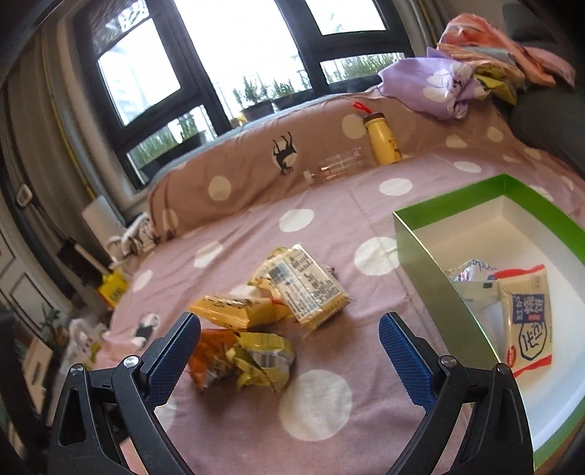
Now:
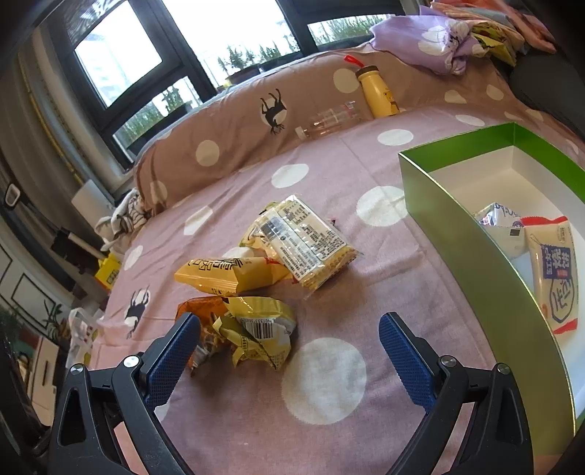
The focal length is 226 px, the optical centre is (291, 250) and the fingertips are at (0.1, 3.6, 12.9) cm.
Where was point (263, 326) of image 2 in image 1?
[268, 357]
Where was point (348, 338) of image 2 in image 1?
[338, 371]
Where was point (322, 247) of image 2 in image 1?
[321, 294]
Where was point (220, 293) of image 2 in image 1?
[231, 327]
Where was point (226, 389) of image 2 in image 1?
[230, 409]
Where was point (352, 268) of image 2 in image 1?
[346, 312]
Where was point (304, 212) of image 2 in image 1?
[307, 261]
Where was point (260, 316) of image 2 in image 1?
[265, 349]
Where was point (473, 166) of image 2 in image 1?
[462, 219]
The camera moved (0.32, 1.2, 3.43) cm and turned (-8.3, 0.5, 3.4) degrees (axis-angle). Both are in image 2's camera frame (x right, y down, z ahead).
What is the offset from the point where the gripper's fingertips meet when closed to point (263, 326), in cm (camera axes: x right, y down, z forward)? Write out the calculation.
In image 1: (268, 357)
Lens distortion: small
Corrected for the turn = (268, 357) rotated by (8.3, -0.5, -3.4) degrees = (272, 320)
Shift in x = 272 - 263 = 9 px, too small to triangulate
Estimated depth ≈ 14.8 cm
Right of the camera ≈ -1.9 cm
Down from the camera ≈ 5.2 cm
From the fingertips = (right, down, depth) - fingertips = (-1.9, 5.2, 14.8) - (0.1, 3.6, 12.9) = (-2.0, 1.6, 1.9) cm
Between the fingers? no
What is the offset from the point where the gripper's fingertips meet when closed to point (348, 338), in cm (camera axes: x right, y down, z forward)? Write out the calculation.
In image 1: (338, 371)
Lens distortion: too large to triangulate
Estimated depth ≈ 16.4 cm
Right of the camera ≈ 4.5 cm
Down from the camera ≈ 6.9 cm
From the fingertips = (right, down, depth) - fingertips = (4.5, 6.9, 16.4) - (0.1, 3.6, 12.9) = (4.4, 3.3, 3.5) cm
Between the fingers? no
